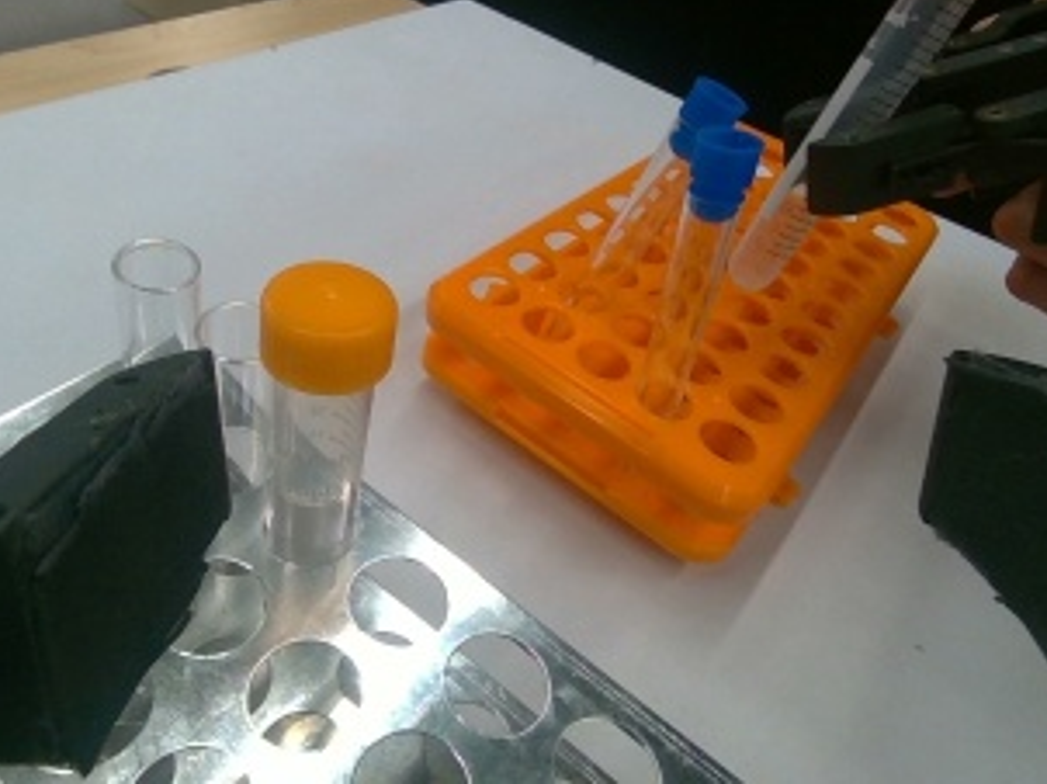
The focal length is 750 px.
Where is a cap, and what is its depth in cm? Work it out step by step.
Pixel: (331, 307)
Opposite edges: (261, 327), (393, 327)
Size in pixels = 393 - 261 = 132 px
Real size ~ 1.9 cm
Depth = focal length * real size / size in pixels = 750 * 1.9 / 132 = 10.8 cm
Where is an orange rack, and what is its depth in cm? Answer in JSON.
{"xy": [535, 359], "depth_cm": 23.2}
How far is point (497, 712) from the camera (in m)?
0.127
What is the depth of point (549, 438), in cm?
24.6
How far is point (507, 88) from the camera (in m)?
0.485
